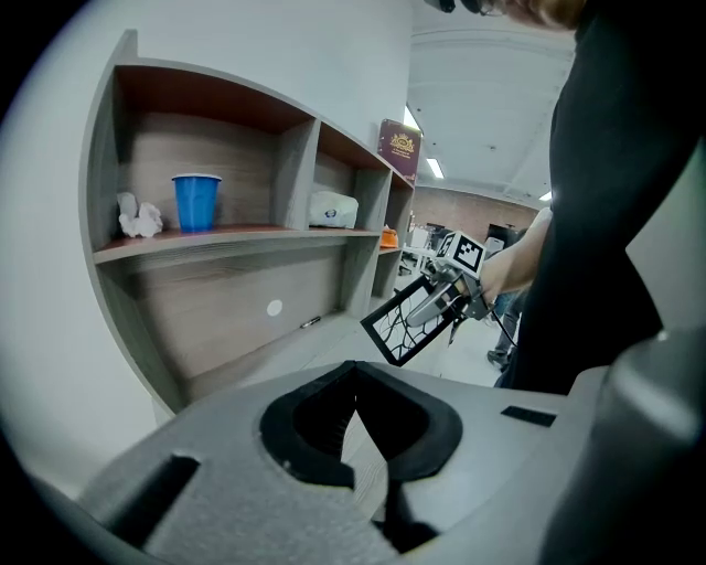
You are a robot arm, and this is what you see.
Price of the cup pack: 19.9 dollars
<question>Guess how far pixel (x=419, y=182) is from the lens. A rough figure will do.</question>
<answer>The depth is 15 feet.</answer>
<question>Relative to the camera, is pixel (x=498, y=222) nearer than the spot at (x=299, y=354)? True or false?</question>
<answer>false</answer>
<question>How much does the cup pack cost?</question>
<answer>The cup pack costs 19.9 dollars.</answer>
<question>Where along the depth axis is pixel (x=471, y=155), counting from the camera? A rough figure will do.</question>
<answer>Approximately 8 feet.</answer>
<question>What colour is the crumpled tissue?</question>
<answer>The crumpled tissue is white.</answer>
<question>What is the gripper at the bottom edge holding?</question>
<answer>It does not appear to be holding anything.</answer>
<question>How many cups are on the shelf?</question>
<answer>One cup</answer>
